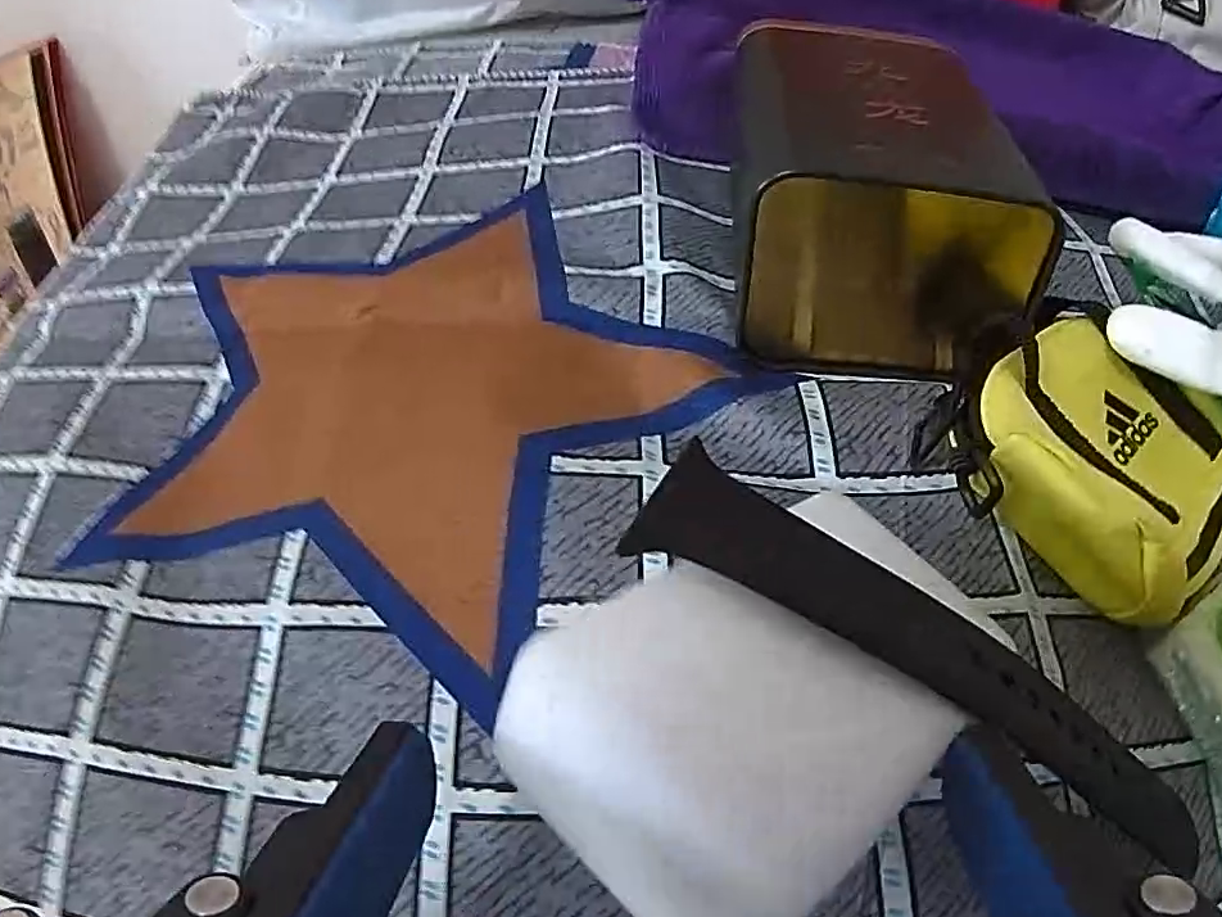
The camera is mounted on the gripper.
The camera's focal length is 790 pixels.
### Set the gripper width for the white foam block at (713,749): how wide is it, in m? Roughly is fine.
0.05 m

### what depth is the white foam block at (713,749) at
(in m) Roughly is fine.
0.11 m

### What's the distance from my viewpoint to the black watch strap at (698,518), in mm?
116 mm

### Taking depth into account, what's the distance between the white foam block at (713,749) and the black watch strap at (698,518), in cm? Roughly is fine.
3 cm

